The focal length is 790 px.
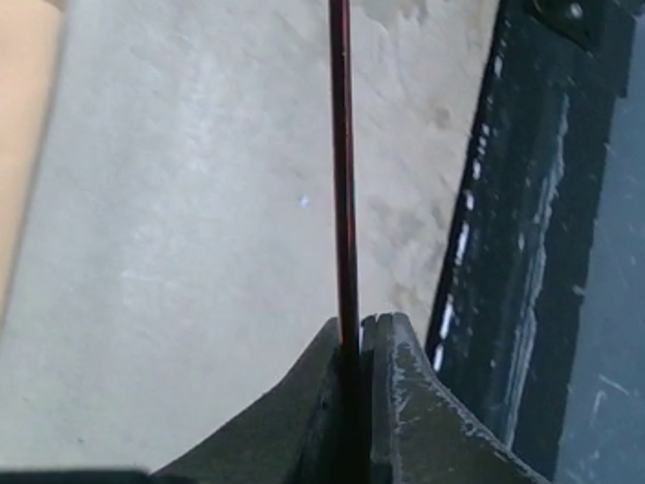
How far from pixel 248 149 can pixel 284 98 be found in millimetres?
34

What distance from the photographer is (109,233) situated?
335 millimetres

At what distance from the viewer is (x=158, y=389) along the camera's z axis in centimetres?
34.4

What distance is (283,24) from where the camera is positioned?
0.39 metres

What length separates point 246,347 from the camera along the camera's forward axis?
369 mm

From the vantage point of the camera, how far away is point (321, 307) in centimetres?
39.3

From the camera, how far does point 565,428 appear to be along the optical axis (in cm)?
48.1

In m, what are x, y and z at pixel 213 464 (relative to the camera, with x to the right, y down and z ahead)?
(-0.011, 0.023, 0.084)

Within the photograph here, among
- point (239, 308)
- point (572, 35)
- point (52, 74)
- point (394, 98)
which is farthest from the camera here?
point (572, 35)

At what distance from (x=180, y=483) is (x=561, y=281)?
438mm

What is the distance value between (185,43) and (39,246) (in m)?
0.11

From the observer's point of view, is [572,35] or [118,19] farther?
[572,35]

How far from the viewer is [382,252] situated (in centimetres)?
41.5

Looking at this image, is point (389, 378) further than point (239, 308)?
No

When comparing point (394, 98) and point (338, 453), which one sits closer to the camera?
point (338, 453)

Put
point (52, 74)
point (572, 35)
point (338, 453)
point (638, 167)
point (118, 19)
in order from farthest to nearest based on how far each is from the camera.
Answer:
point (638, 167), point (572, 35), point (118, 19), point (52, 74), point (338, 453)

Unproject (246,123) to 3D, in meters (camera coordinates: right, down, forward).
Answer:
(-0.035, -0.056, 0.373)

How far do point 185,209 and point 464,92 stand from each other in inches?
7.48

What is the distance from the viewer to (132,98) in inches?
13.45

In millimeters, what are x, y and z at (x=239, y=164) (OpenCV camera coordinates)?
(-37, -36, 369)

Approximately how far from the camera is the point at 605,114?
0.52 meters

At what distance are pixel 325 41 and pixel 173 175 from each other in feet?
0.36

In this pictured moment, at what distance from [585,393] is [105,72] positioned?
346 millimetres
